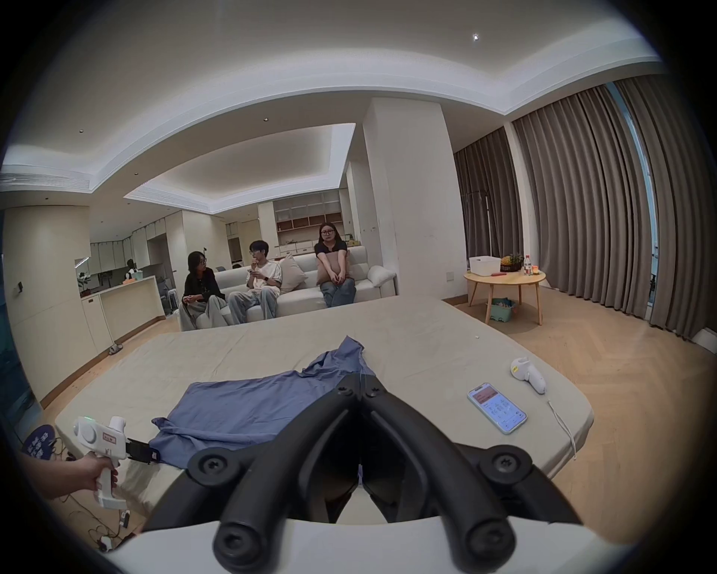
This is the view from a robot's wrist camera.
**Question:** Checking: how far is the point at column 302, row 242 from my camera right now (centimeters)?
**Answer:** Estimated at 571.8 cm.

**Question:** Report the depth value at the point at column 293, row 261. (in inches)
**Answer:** I'd say 99.7 in.

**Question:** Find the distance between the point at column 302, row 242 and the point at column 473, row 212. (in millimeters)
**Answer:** About 4361 mm, straight-line.

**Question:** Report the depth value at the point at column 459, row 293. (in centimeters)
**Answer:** Somewhere near 221.1 cm.

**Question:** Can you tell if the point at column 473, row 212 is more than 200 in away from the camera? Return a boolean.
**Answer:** false

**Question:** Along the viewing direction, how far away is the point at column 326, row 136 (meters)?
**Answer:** Somewhere near 2.960 m.

